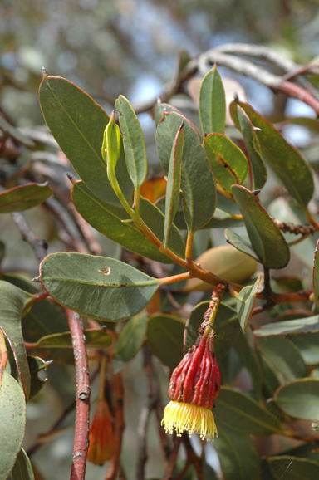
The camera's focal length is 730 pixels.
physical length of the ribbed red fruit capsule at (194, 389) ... 0.05 metres.
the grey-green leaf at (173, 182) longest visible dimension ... 0.06 metres.
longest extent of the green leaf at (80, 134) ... 0.07 metres.
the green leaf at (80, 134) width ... 0.03 metres.
